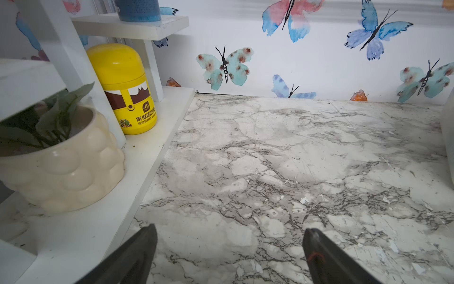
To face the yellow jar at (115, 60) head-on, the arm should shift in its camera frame up.
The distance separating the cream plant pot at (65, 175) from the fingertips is 0.167m.
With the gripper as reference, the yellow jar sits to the left.
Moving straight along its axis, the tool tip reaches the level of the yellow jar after 0.179m.
